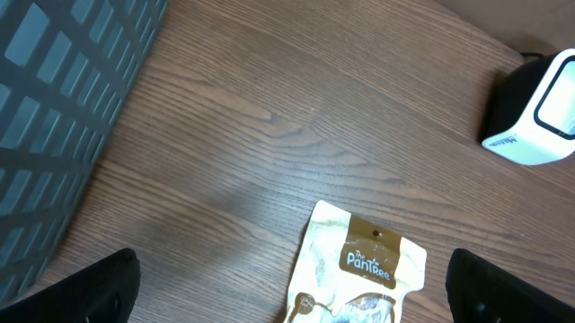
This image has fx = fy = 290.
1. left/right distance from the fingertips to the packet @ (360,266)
Approximately 0.082m to the right.
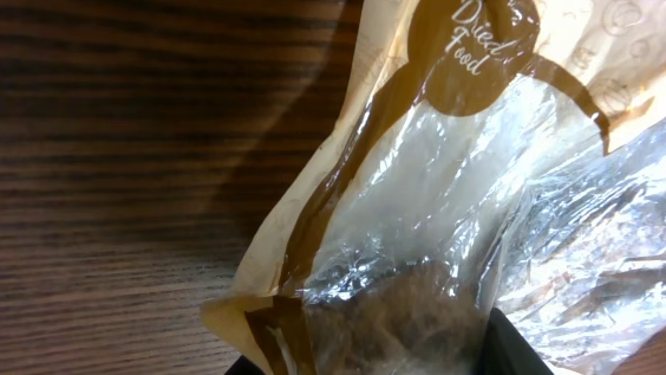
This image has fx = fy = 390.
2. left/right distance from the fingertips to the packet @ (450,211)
Approximately 0.017m to the right.
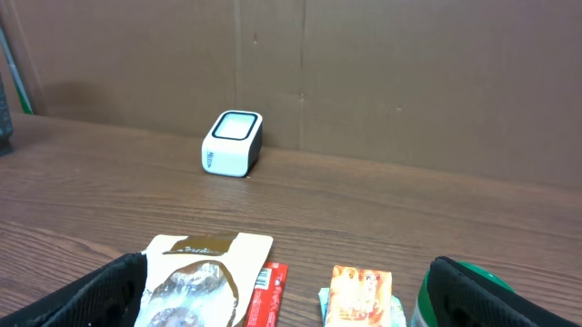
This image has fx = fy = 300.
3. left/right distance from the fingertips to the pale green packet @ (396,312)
Approximately 0.087m to the right.
